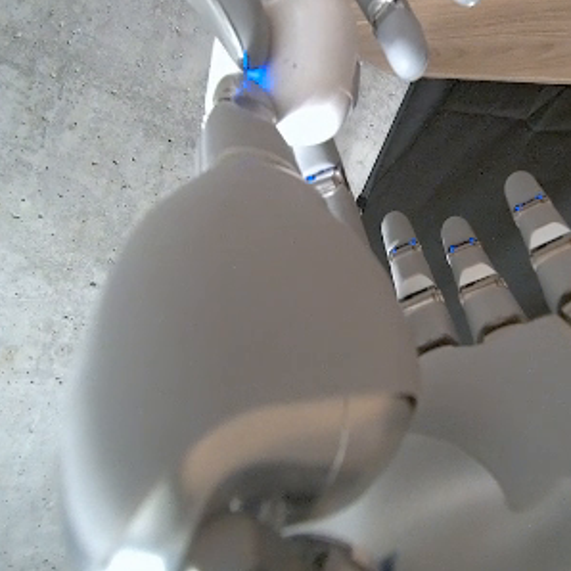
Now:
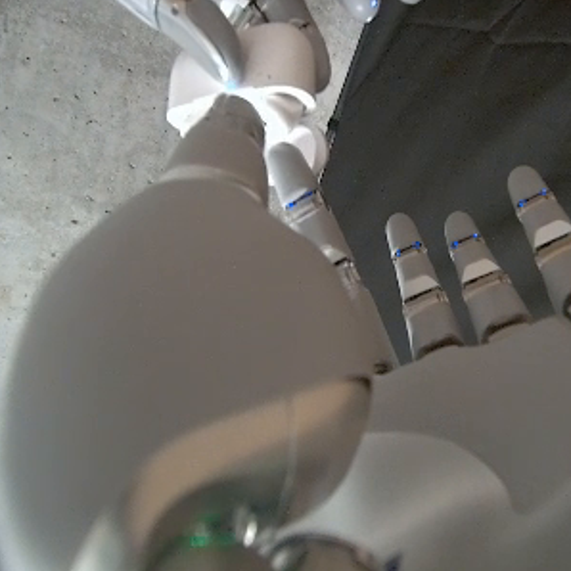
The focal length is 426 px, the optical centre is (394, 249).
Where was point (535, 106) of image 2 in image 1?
out of view
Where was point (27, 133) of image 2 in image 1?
[62, 193]
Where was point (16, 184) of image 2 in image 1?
[42, 243]
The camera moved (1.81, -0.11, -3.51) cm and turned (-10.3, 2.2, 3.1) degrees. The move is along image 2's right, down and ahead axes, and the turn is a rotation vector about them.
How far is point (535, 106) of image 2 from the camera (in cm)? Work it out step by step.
In image 1: out of view, so can't triangulate
Estimated depth ≈ 55.0 cm
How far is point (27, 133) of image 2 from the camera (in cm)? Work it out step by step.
In image 1: (62, 193)
Lens distortion: small, but non-square pixels can throw off triangulation
Estimated depth ≈ 64.2 cm
